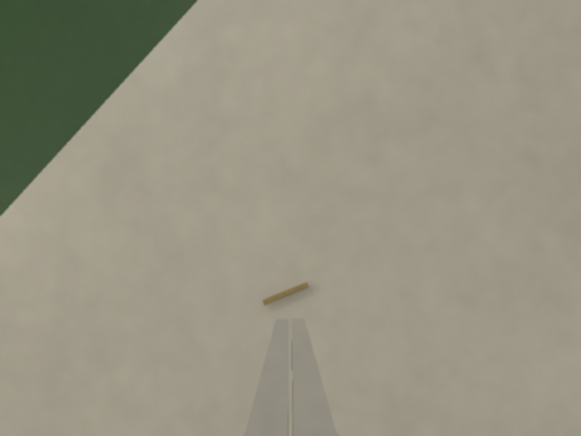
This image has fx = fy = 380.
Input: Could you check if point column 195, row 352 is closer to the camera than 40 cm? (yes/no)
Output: Yes.
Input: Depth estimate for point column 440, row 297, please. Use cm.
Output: About 30.2 cm.
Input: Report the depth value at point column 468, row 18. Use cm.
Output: About 35.5 cm.
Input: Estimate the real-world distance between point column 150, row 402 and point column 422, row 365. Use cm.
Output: About 22.0 cm.
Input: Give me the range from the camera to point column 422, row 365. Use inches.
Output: About 11.5 in.
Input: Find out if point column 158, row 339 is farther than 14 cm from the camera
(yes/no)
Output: Yes.
